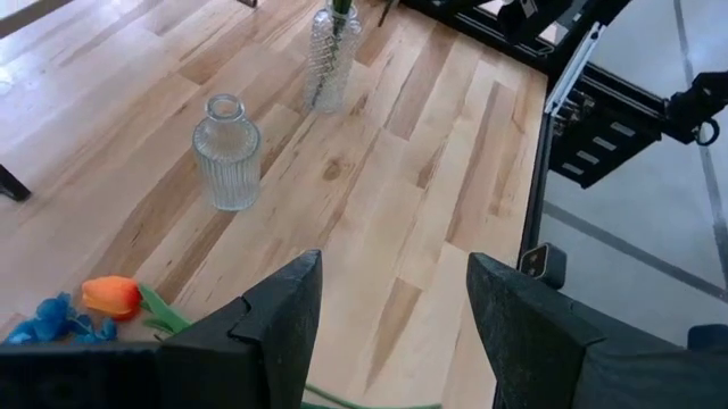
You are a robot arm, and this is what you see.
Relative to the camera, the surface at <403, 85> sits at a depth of 551 mm.
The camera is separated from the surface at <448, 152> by 507 mm.
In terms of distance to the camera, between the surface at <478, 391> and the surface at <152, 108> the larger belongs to the surface at <152, 108>.
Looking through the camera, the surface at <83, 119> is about 395 mm away.
